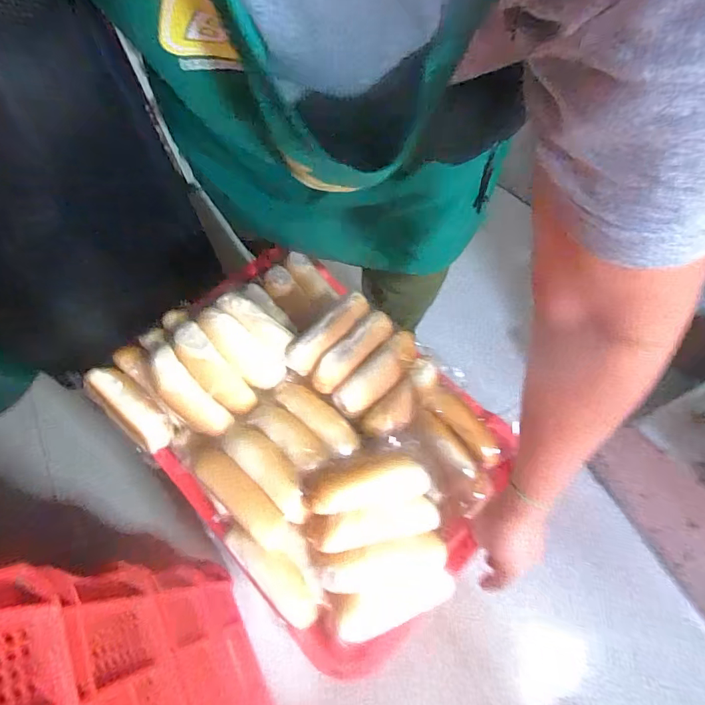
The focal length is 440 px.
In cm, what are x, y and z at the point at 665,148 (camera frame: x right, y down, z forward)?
(10.6, -6.9, 15.0)

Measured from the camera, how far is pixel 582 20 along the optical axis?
139 millimetres

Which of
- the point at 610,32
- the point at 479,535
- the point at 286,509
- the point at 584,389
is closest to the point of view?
the point at 610,32

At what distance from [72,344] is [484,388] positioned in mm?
834

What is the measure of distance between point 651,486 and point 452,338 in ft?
1.572

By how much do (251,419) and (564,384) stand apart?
14.31 inches

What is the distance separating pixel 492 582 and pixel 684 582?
1.961ft

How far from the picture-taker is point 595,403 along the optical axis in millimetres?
291

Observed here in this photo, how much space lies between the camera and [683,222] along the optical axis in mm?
174

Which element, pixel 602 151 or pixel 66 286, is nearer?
pixel 602 151

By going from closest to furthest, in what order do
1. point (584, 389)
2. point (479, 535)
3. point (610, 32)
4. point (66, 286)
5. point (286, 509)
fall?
1. point (610, 32)
2. point (584, 389)
3. point (479, 535)
4. point (286, 509)
5. point (66, 286)

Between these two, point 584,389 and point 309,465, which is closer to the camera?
point 584,389

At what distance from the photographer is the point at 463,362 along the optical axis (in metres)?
1.045

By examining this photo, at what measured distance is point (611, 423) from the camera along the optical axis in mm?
294

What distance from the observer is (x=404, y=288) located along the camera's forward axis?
31.19 inches

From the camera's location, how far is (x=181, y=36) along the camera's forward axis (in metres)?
0.224

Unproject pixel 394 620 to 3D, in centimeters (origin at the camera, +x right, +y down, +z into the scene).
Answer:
(4.2, 27.3, 44.9)

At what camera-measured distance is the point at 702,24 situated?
11.9 cm

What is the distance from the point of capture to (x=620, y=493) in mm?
854

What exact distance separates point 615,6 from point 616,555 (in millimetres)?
951

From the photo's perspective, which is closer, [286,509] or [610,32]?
[610,32]

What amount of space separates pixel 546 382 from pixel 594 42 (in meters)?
0.213

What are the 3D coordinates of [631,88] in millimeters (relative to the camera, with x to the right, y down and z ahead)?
(88, -83, 139)
